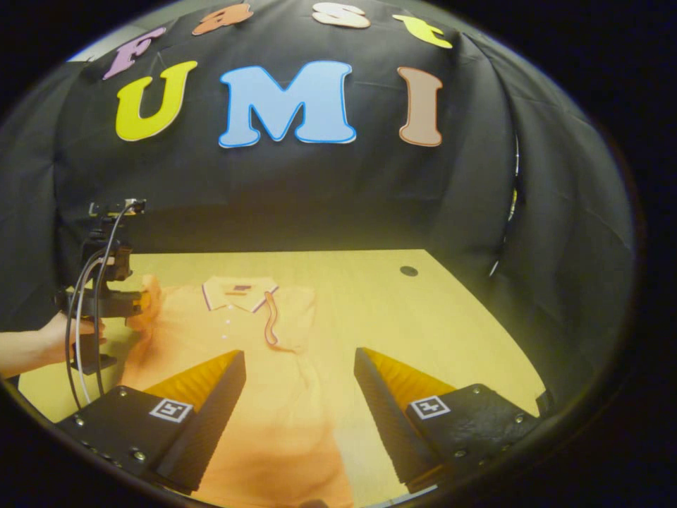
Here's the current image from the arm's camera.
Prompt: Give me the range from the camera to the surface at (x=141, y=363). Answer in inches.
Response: Roughly 8.3 in from the viewpoint.

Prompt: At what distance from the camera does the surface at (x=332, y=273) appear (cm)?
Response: Looks like 56.3 cm.

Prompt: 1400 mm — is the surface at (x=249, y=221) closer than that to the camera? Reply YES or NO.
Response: YES

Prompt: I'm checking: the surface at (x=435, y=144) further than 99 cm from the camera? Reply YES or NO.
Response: NO

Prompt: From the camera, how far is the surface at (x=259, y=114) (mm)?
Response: Approximately 433 mm.

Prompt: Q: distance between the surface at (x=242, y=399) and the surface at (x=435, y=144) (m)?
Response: They're about 0.778 m apart.

